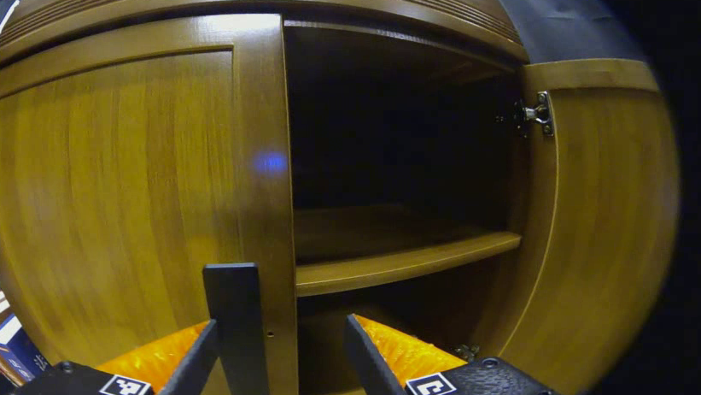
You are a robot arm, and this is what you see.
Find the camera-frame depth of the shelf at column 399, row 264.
0.198 m
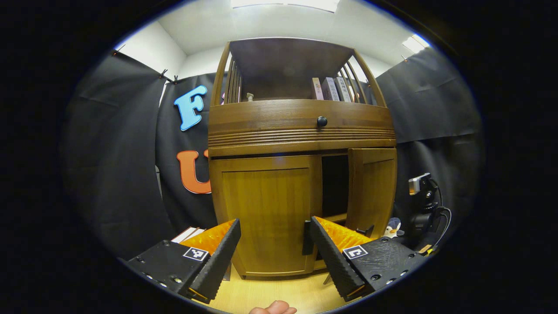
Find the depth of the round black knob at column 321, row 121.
0.309 m
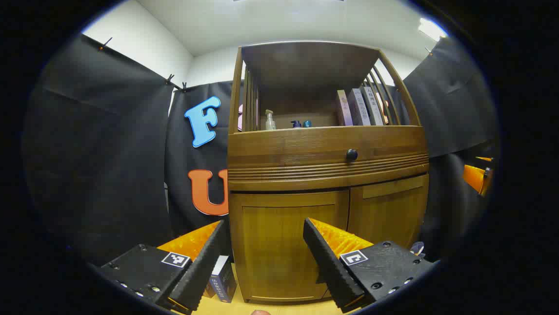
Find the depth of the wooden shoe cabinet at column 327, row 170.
0.319 m
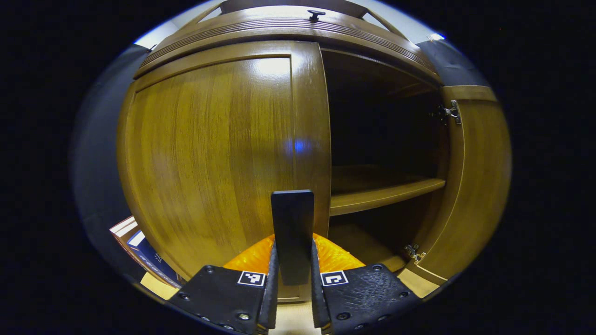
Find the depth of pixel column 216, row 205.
0.133 m
